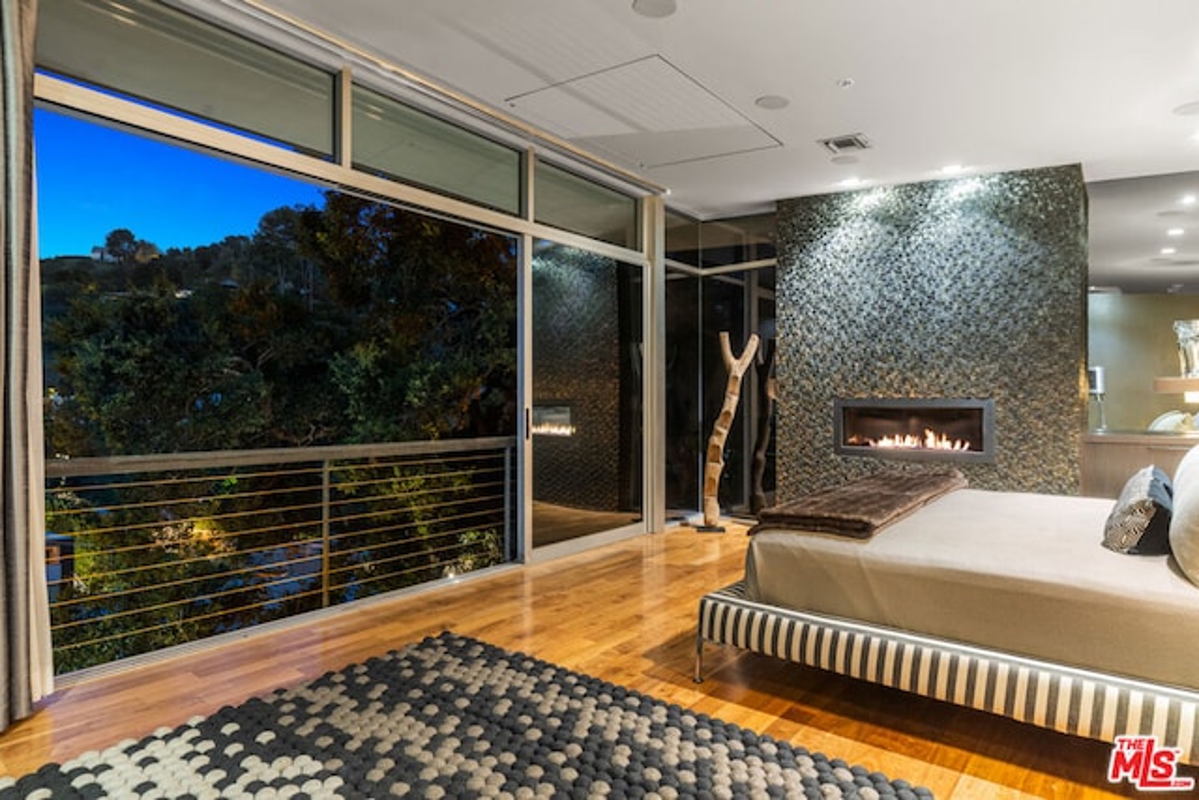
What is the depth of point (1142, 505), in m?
2.32
